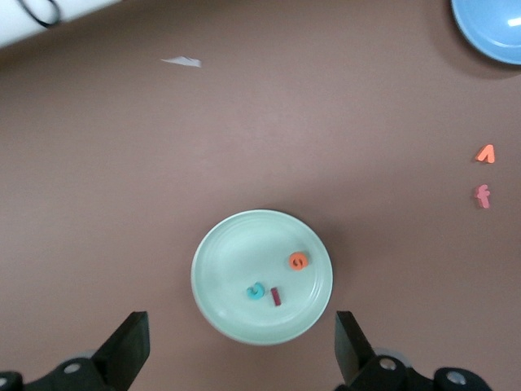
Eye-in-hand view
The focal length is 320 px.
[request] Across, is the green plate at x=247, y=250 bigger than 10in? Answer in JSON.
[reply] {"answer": false}
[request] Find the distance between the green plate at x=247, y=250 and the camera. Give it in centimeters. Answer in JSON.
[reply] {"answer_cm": 45.8}
